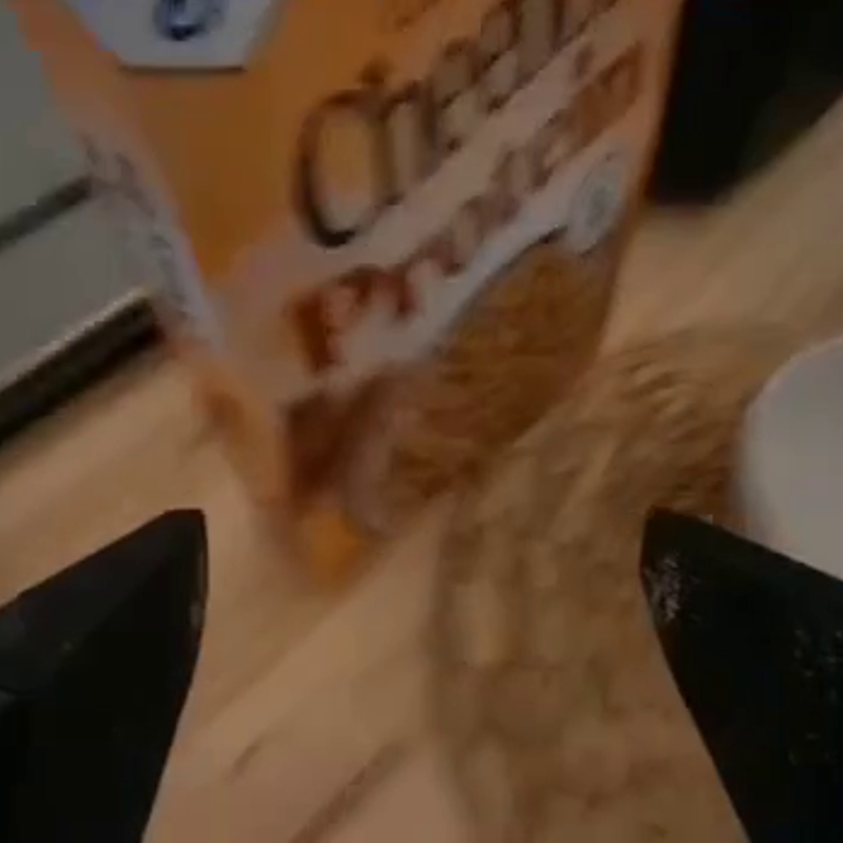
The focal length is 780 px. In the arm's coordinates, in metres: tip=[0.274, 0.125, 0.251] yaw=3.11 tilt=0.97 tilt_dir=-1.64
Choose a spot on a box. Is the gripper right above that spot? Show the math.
Box: at (368, 134)
Spot straight below the gripper: (368, 826)
Offset right in the picture ≈ -0.010 m
Offset up in the picture ≈ 0.120 m
Picture right, in the arm's axes = (cos(yaw), sin(yaw)) = (cos(3.11), sin(3.11)) = (-1.000, 0.032)
Picture up, in the arm's axes = (-sin(yaw), cos(yaw)) = (-0.032, -1.000)
Move = offset right · picture right + offset up · picture up = -0.010 · (-1.000, 0.032) + 0.120 · (-0.032, -1.000) = (0.006, -0.120) m
New position = tip + move = (0.274, 0.125) + (0.006, -0.120) = (0.280, 0.005) m
Distance to move = √(0.006² + (-0.120)²) = 0.120 m
Lined up (within 0.02 m)? 0.120 ≥ 0.02, so no
